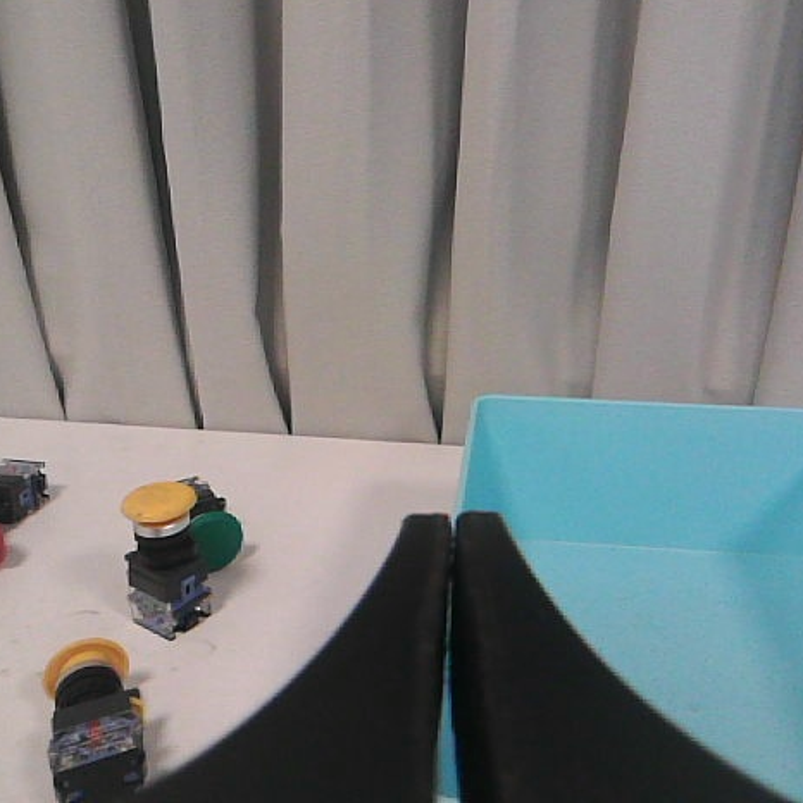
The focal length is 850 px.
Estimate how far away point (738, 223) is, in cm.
61.1
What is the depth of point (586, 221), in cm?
63.1
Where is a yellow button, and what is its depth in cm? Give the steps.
Position in the image: (159, 502)
Edge pixels: (121, 507), (194, 499)
Span in the image = sqrt((194 - 121)^2 + (507 - 499)^2) = 73 px
Actual span: about 3.7 cm
Distance from the camera = focal length * actual span / span in the image = 850 * 3.7 / 73 = 43.1 cm
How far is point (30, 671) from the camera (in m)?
0.444
